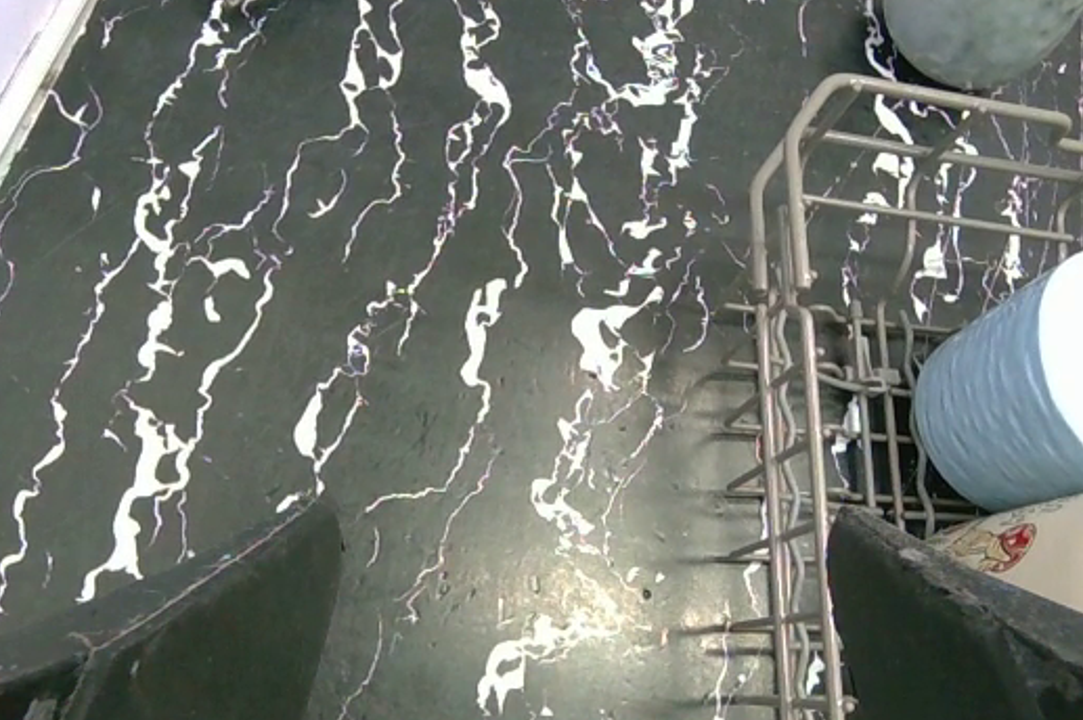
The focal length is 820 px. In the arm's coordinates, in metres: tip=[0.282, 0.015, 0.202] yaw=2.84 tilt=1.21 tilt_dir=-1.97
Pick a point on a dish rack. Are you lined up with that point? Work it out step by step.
Dish rack: at (887, 166)
Going straight down, the gripper lands at: (476, 615)
Error right in the picture ≈ 0.207 m
Error up in the picture ≈ 0.238 m
Picture right, in the arm's axes = (cos(yaw), sin(yaw)) = (cos(2.84), sin(2.84)) = (-0.955, 0.297)
Picture up, in the arm's axes = (-sin(yaw), cos(yaw)) = (-0.297, -0.955)
Move = error right · picture right + error up · picture up = 0.207 · (-0.955, 0.297) + 0.238 · (-0.297, -0.955) = (-0.268, -0.166) m
Goal = tip + move = (0.282, 0.015) + (-0.268, -0.166) = (0.014, -0.151) m
Distance to move = √((-0.268)² + (-0.166)²) = 0.315 m
Lined up (within 0.02 m)? 0.315 ≥ 0.02, so no
